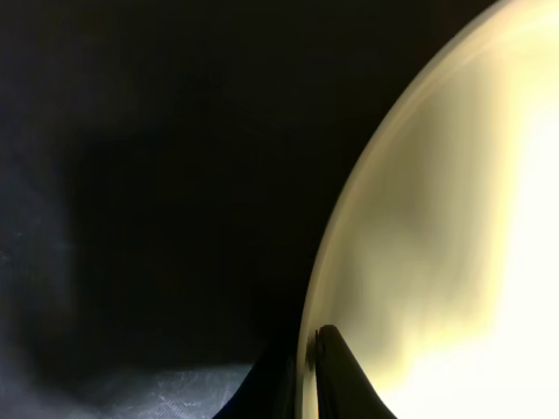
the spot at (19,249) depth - 80 mm
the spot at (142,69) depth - 78 mm
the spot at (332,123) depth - 88 mm
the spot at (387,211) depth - 95 mm
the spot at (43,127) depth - 76 mm
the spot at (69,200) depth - 80 mm
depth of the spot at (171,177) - 83 mm
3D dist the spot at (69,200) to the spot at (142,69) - 31 mm
